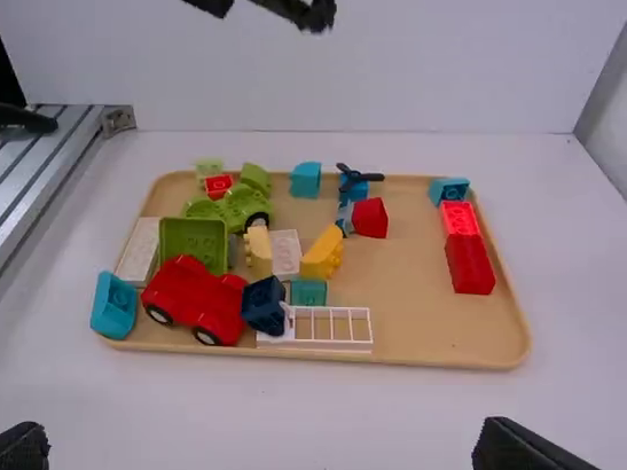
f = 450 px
Q: Do you need to move left to be aligned with the red car at (x=194, y=300)? Yes or no?
A: Yes
Q: Along the line the hand is pointing, how far ahead of the fingertips does the curved yellow block at (x=321, y=252) lie, in centimetres? A rough figure will do. Number only.
A: 32
Q: If the end effector travels 70 cm straight along where it's pointed, does it stop short of the pale yellow block at (x=258, y=250)? Yes or no?
A: No
Q: Where is the curved yellow block at (x=321, y=252) left-right relative to the gripper fingers, and how far, in centimetres? A rough figure will do. Number only. Use signs: + is right.
A: +5
Q: How far must I push the gripper forward so the fingertips line up with the red car at (x=194, y=300), in centimetres? A rough figure will do. Number only.
A: 26
